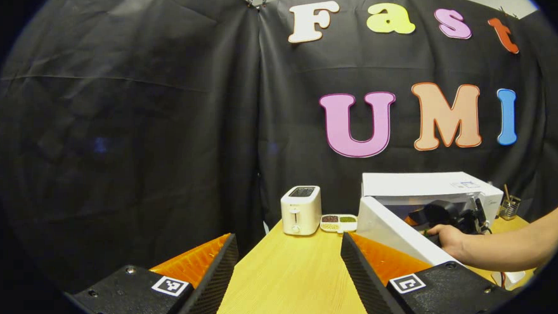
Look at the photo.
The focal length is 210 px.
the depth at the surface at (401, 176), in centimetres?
53.9 cm

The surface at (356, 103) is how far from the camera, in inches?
29.6 in

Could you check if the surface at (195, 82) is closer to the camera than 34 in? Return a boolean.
True

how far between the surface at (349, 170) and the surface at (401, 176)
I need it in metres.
0.274 m

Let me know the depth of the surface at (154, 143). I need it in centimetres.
48.7 cm

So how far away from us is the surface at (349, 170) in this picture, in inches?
31.5 in

